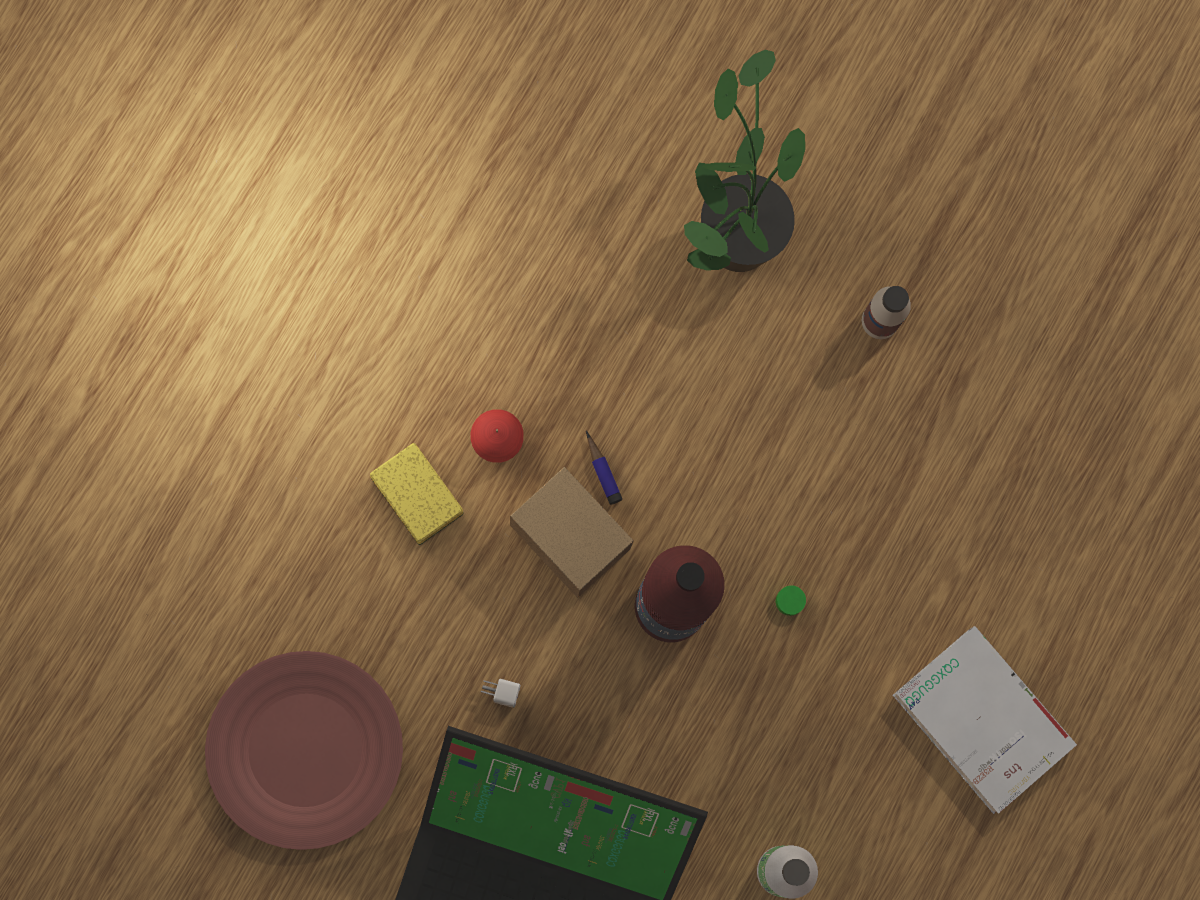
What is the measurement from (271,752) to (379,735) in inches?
5.12

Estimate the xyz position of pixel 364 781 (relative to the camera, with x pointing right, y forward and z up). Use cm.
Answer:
(-28.0, 272.9, -39.4)

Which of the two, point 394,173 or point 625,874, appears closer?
point 625,874

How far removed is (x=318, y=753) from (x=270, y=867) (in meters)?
0.144

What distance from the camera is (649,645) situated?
9.119ft

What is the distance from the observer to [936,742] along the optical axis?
2761 mm

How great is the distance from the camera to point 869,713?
2776mm

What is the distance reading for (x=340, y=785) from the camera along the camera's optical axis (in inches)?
107.56

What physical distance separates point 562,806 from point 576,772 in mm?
66

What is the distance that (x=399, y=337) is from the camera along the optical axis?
2.833 m

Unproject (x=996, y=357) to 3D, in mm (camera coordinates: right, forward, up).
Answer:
(493, 2858, 115)

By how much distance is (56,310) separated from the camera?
2822mm

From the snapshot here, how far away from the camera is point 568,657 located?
9.098ft

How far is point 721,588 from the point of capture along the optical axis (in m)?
2.553

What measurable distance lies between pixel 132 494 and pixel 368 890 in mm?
556

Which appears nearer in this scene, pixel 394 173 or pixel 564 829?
pixel 564 829

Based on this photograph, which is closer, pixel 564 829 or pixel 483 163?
pixel 564 829
